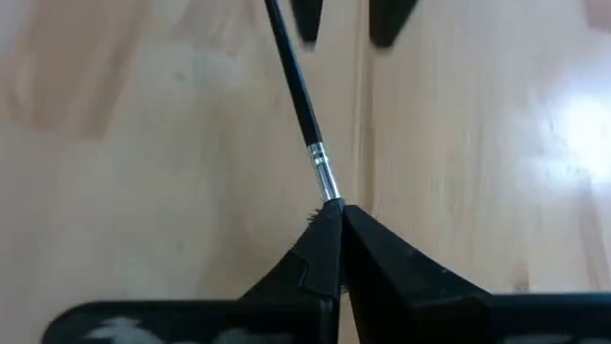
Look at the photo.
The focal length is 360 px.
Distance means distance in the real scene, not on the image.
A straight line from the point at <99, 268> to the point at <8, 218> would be 3 cm long.
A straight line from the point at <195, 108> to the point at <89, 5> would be 6 cm long.
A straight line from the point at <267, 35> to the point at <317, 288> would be 13 cm long.
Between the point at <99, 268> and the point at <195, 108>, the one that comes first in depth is the point at <99, 268>.
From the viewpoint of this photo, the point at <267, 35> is 16 cm away.
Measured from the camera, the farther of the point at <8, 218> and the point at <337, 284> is the point at <8, 218>.
